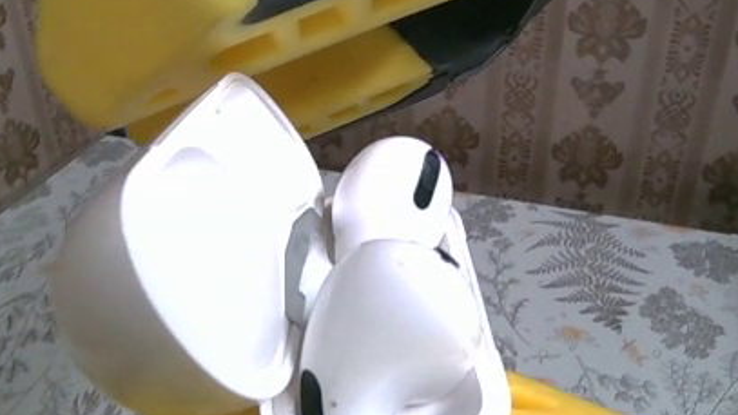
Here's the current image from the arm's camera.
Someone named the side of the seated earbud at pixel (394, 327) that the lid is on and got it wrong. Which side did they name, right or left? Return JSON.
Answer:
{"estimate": "right"}
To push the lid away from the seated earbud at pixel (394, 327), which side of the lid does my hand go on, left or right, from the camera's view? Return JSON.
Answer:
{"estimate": "right"}
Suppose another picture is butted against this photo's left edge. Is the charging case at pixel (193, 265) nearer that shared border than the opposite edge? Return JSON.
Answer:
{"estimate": "yes"}
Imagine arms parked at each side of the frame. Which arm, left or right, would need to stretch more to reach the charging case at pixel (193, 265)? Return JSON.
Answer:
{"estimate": "right"}
